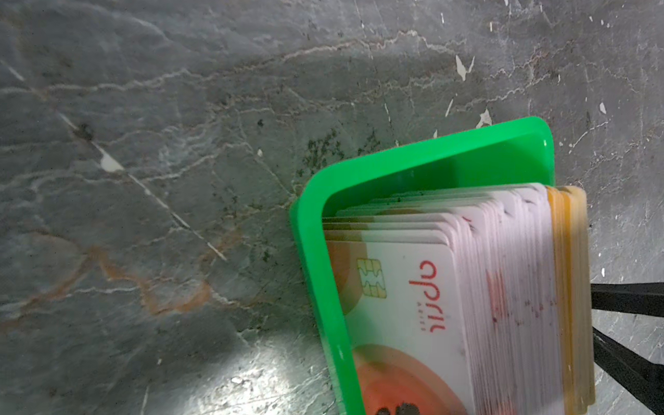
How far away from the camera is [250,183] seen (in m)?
0.114

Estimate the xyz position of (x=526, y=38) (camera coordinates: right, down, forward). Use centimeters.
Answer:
(9.6, -7.8, 16.2)

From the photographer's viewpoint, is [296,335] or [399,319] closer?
[399,319]

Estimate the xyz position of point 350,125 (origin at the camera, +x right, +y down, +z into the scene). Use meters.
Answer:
(0.008, -0.027, 0.127)

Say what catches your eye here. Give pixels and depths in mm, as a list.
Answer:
- small green tray (320, 207): 80 mm
- credit cards (439, 315): 85 mm

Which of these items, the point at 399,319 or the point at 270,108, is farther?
the point at 270,108

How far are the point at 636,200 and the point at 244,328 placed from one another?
0.283m

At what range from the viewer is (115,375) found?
104 millimetres

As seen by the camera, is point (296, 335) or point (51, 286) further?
point (296, 335)

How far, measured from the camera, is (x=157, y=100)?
0.104 m

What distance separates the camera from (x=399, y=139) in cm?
13.5

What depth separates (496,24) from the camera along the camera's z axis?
0.502 feet

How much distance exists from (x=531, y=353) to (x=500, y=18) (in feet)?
0.450

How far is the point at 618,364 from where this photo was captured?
0.135m

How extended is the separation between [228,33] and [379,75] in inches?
1.98

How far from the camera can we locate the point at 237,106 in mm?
112

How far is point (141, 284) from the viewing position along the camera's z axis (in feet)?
0.343

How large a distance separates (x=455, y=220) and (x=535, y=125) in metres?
0.054
